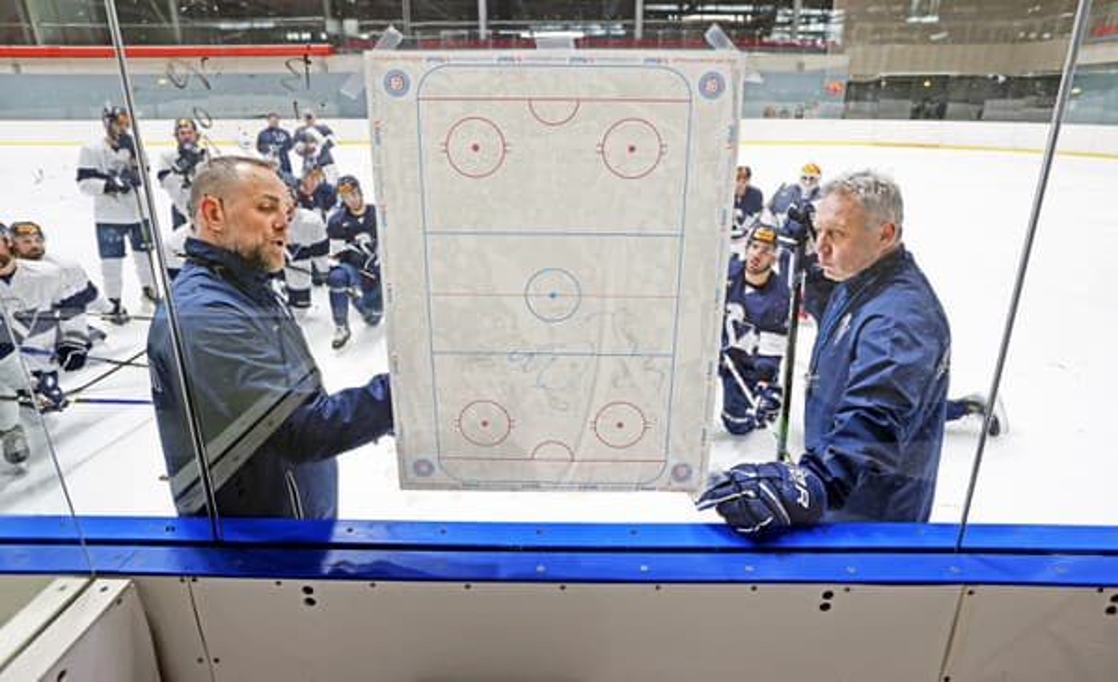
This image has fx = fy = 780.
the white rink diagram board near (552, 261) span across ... 0.78 m
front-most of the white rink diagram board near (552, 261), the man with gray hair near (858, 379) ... the white rink diagram board
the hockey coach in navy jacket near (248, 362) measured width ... 0.50 m
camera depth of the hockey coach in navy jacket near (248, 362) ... 1.65 m
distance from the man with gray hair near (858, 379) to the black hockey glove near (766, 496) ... 0.41 m
